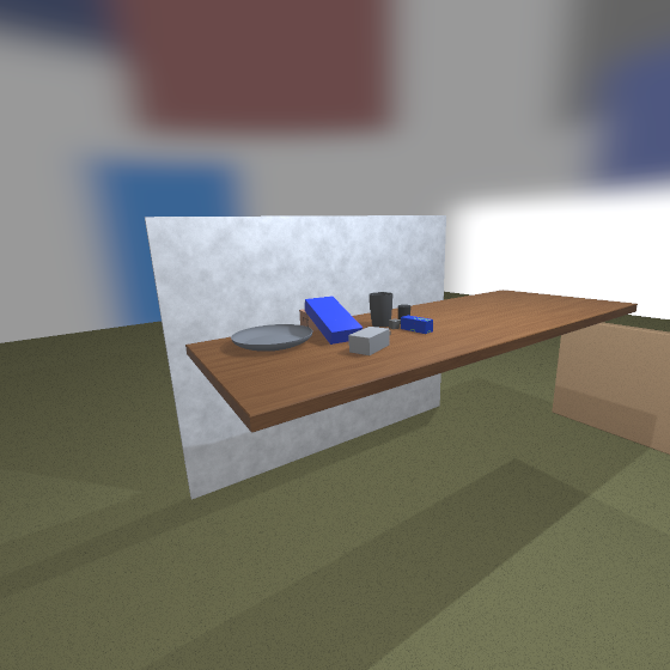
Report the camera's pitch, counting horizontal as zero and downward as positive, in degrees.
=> 15°.
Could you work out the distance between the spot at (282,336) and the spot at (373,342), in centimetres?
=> 28.8 cm.
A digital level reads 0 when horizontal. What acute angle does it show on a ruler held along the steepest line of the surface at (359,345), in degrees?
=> 90°.
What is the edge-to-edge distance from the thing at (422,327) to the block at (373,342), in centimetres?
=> 14.1 cm.
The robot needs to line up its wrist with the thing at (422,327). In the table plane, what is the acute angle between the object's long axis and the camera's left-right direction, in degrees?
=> 51°.
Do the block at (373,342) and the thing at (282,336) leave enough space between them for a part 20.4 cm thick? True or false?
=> False.
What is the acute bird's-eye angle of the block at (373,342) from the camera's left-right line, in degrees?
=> 54°.
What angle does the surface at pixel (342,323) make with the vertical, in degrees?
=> 71°.
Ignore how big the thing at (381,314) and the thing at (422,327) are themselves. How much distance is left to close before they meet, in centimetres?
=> 4.4 cm.
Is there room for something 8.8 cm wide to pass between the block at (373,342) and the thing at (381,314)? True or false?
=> True.
